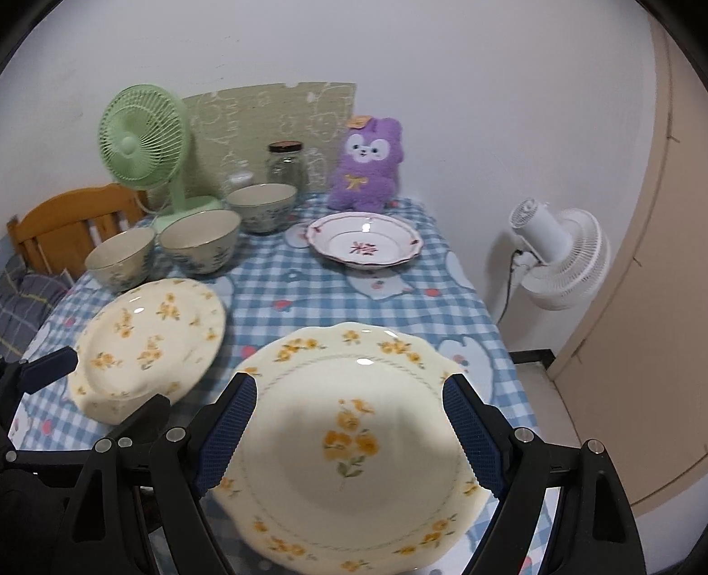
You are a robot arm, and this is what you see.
- Give me the difference in range between the white fan at (559, 259) and the scalloped cream plate at (351, 445), the first being farther.
1) 24.2 cm
2) 34.4 cm
- 2)
- From where this photo was taken, how far away is the point at (236, 261)?
1) 24.2 cm
2) 39.9 cm
- 2)
- How far away does the point at (186, 387) sit from the point where this was shot?
1) 32.0 cm
2) 18.9 cm
- 2)
- What depth would a depth sensor at the camera report for the point at (532, 347)?
1) 244.3 cm
2) 111.3 cm
- 2)
- Which lies at a shorter distance from the camera: the point at (254, 75) or the point at (411, 301)?
1) the point at (254, 75)
2) the point at (411, 301)
- 2)
- The point at (502, 119) is it farther from camera than the point at (457, 417)?
1) Yes
2) No
- 1)
- What's the straight distance from the white fan at (559, 259) over to the scalloped cream plate at (351, 445)?
1) 111.1 cm
2) 63.6 cm
3) 194.3 cm
- 2)
